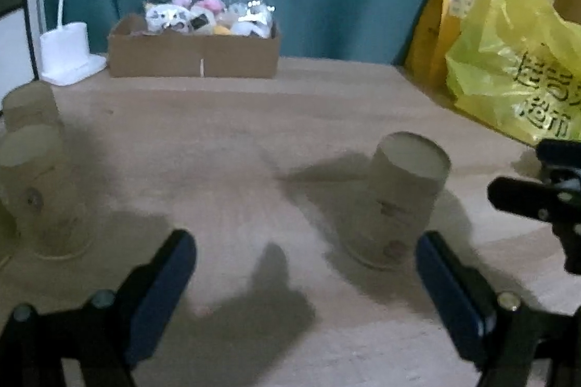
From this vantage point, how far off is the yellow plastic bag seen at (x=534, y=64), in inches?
15.7 in or so.
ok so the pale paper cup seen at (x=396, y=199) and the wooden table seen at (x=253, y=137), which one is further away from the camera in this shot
That would be the wooden table.
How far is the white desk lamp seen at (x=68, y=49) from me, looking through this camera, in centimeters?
Estimated at 38.1 cm.
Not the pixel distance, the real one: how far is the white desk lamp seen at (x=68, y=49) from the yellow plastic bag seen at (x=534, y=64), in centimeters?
roughly 73.8 cm
